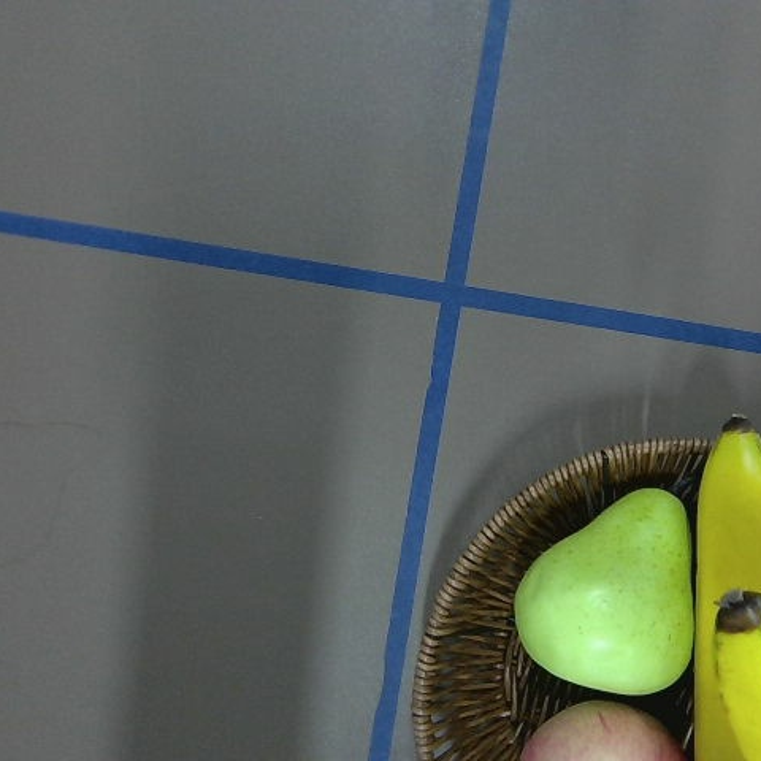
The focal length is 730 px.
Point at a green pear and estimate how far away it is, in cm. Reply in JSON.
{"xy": [606, 598], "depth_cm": 29.1}
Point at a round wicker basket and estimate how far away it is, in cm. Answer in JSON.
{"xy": [482, 696], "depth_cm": 34.6}
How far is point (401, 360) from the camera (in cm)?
35.7
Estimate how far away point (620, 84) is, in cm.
35.8
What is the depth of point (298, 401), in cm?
35.5
